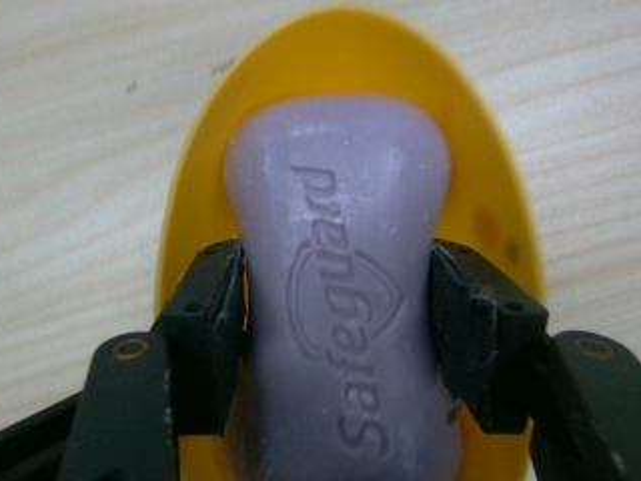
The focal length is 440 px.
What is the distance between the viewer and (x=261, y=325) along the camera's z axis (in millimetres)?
84

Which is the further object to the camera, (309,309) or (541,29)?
(541,29)

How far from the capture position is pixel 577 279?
149 millimetres

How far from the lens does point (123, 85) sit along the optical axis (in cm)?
15.4

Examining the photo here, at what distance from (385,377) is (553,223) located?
0.102 meters

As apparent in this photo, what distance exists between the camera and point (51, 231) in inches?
5.81

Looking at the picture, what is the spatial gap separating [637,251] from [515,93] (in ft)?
0.222

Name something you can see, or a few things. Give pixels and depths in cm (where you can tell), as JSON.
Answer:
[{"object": "purple soap bar", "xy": [339, 249], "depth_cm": 8.0}, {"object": "yellow dish", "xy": [195, 201]}]

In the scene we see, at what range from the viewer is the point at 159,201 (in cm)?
15.0

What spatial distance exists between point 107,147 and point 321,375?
121 mm

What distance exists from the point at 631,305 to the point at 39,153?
0.212m

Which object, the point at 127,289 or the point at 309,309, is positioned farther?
the point at 127,289

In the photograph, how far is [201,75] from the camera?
15.5cm

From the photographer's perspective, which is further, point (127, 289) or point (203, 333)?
point (127, 289)

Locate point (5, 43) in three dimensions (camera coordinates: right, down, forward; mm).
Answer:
(-119, -74, 155)

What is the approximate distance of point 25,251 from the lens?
146 mm

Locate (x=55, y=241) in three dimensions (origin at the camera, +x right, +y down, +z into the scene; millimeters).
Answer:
(-94, 0, 147)

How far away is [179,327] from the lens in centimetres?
7.0
